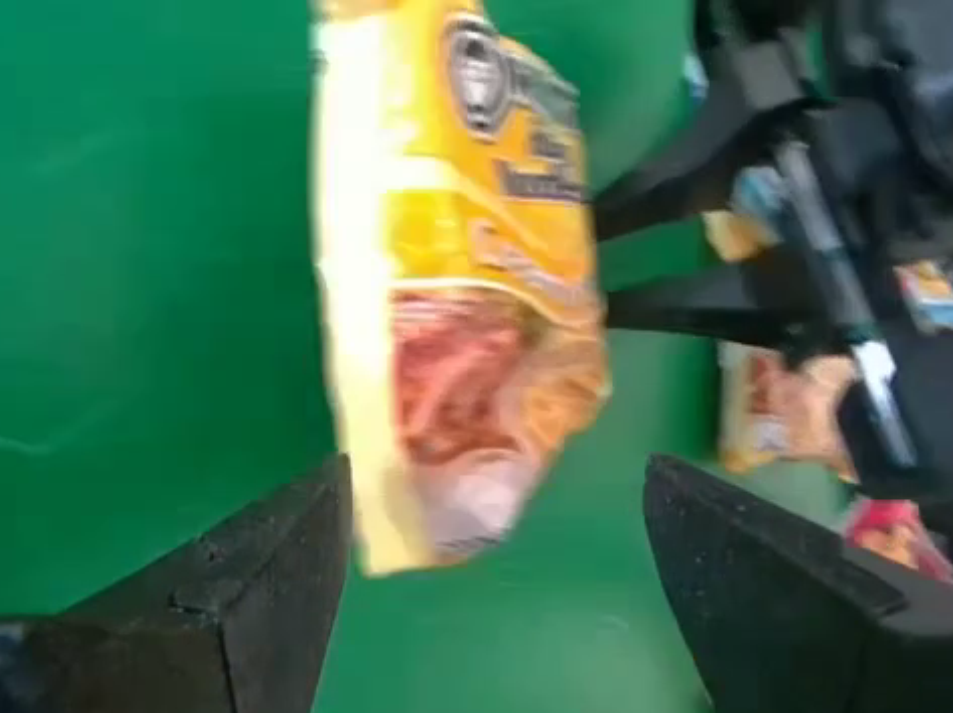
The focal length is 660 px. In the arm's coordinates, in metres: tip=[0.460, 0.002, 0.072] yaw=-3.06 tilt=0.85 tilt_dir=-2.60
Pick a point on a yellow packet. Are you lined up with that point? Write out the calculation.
Yellow packet: pixel (468, 379)
Going straight down, the gripper lands at: (434, 471)
Offset right in the picture: about 0.008 m
Offset up in the picture: about 0.017 m
Picture right, in the arm's axes = (cos(yaw), sin(yaw)) = (cos(-3.06), sin(-3.06)) = (-0.997, -0.082)
Picture up, in the arm's axes = (-sin(yaw), cos(yaw)) = (0.082, -0.997)
Move = offset right * picture right + offset up * picture up = 0.008 * (-0.997, -0.082) + 0.017 * (0.082, -0.997) = (-0.007, -0.018) m
New position = tip + move = (0.460, 0.002) + (-0.007, -0.018) = (0.453, -0.016) m
Length of the move = sqrt((-0.007)^2 + (-0.018)^2) = 0.019 m
Lined up (within 0.02 m)? 0.019 < 0.02, so yes
